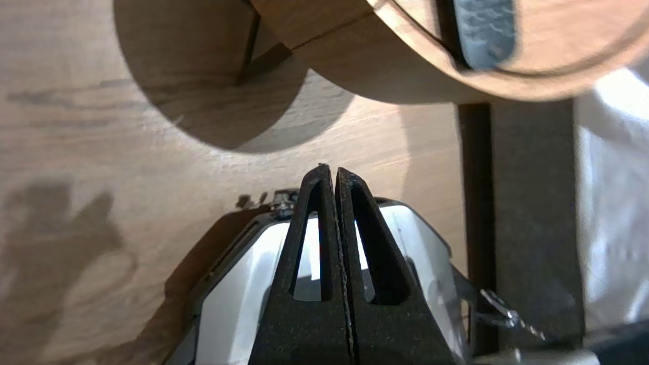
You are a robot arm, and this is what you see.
depth of the spot at pixel (610, 279): 0.72 m.
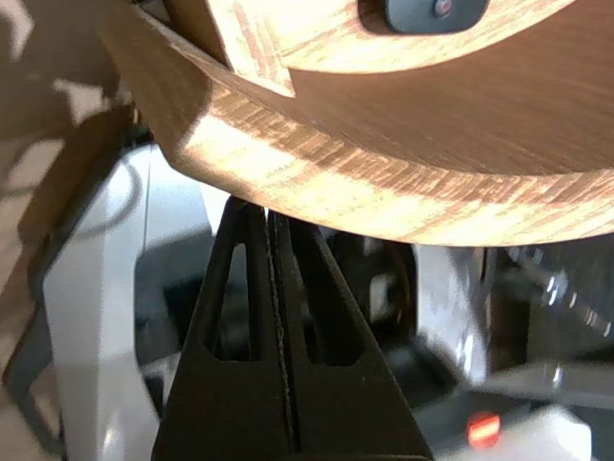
depth of the spot at pixel (175, 257): 0.49 m.
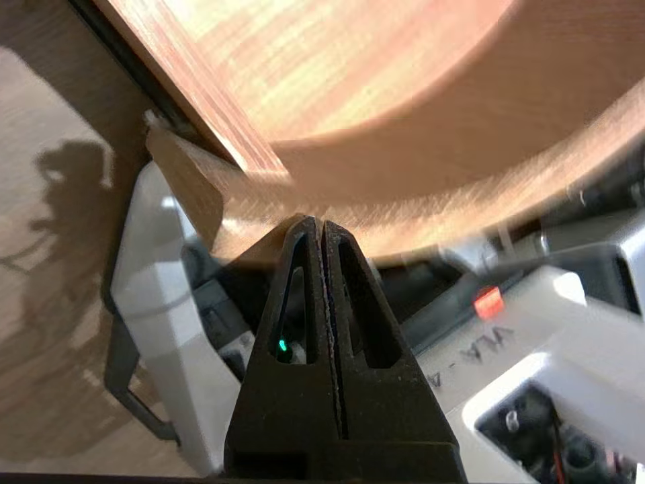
depth of the spot at pixel (103, 59): 0.58 m.
